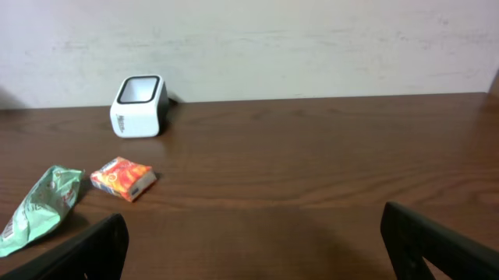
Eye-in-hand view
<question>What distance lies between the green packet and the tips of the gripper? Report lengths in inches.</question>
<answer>12.2 in</answer>
